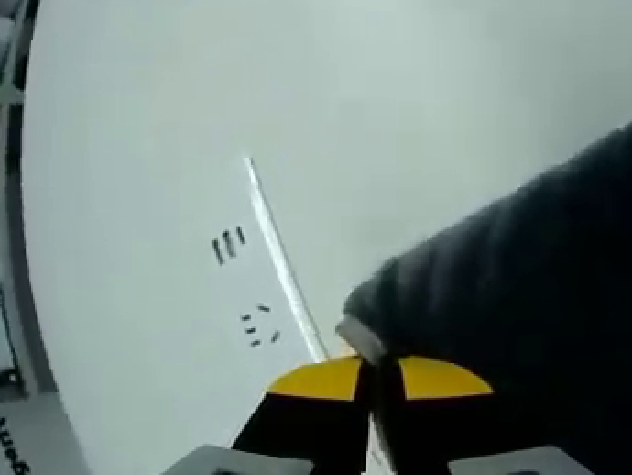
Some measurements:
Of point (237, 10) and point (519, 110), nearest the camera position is point (519, 110).
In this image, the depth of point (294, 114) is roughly 16.0 cm.
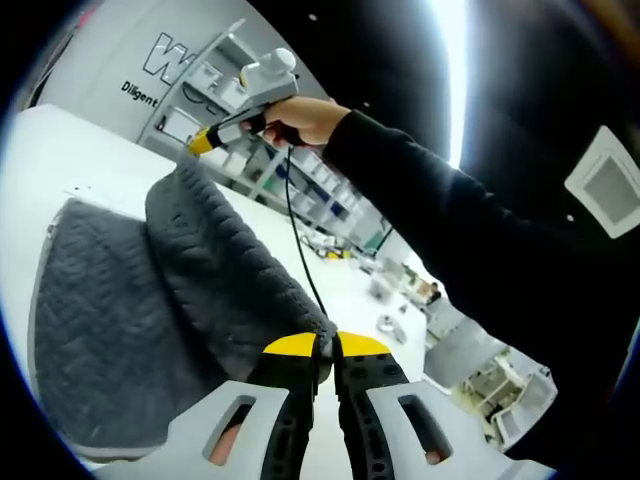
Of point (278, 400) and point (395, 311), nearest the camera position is point (278, 400).
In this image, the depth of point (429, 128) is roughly 274.6 cm.
